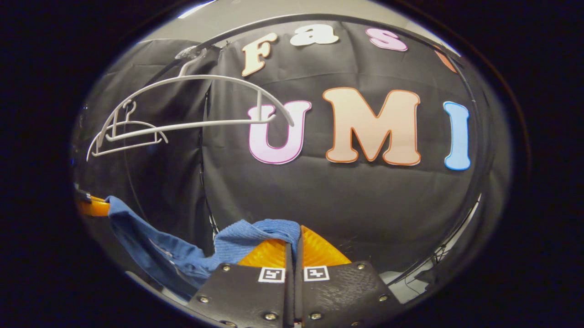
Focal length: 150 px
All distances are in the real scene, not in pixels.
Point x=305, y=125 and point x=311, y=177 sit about 227 mm from each other.
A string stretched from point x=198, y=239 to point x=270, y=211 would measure 717 mm.
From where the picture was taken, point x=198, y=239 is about 775 mm away.
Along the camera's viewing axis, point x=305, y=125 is 533 mm out.
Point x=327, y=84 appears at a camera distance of 460 mm.
